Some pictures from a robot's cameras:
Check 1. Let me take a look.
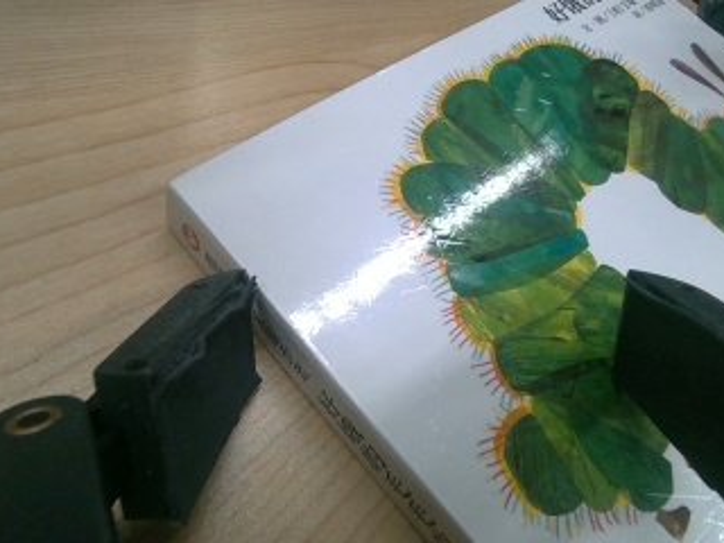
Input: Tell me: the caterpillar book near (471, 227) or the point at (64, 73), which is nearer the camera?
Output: The caterpillar book near (471, 227).
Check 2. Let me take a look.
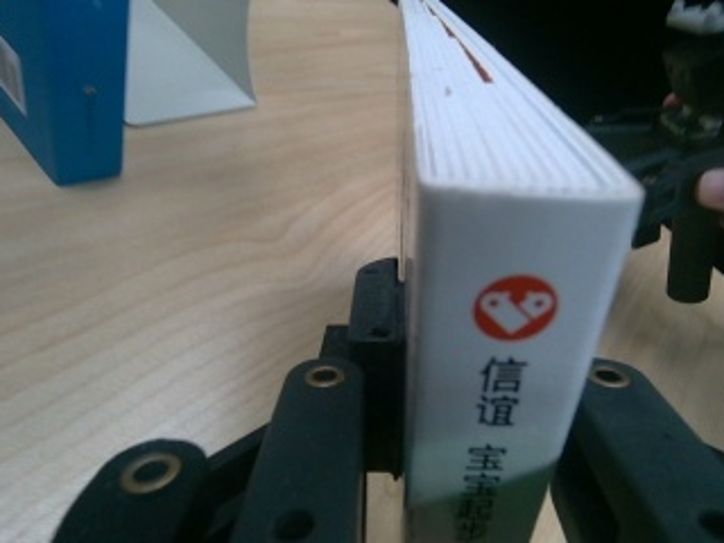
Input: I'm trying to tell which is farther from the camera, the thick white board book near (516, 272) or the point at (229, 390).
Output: The point at (229, 390).
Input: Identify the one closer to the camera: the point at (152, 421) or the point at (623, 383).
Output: The point at (623, 383).
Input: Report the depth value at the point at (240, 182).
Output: 26.4 centimetres.
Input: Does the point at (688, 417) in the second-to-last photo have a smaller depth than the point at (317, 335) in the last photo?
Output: Yes.
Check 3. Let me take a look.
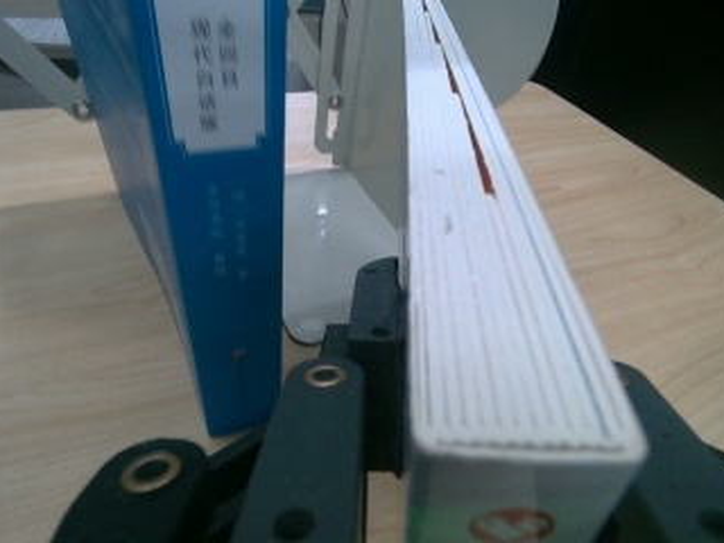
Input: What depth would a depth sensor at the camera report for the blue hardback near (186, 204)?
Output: 11.4 centimetres.
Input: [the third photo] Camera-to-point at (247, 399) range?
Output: 17.7 centimetres.
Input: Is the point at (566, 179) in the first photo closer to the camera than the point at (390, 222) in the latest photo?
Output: Yes.
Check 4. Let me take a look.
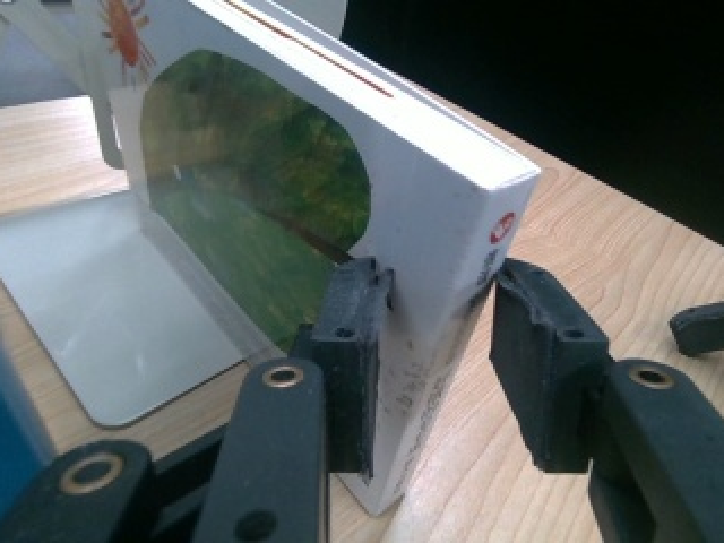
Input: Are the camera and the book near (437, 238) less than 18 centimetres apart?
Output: Yes.
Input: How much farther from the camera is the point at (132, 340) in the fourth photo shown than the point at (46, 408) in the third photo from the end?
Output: 3.6 centimetres.
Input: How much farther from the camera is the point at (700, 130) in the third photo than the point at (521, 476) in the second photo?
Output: 59.4 centimetres.
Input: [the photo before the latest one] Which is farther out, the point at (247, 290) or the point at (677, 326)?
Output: The point at (677, 326).
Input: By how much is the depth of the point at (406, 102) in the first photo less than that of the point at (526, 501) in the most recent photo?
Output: 5.3 centimetres.
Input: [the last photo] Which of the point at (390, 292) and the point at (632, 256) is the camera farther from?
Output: The point at (632, 256).
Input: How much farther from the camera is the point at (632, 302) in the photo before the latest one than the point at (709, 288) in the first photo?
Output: 15.9 centimetres.
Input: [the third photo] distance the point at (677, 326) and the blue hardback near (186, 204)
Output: 26.9 centimetres.
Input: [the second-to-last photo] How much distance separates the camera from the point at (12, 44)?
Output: 22.4 centimetres.
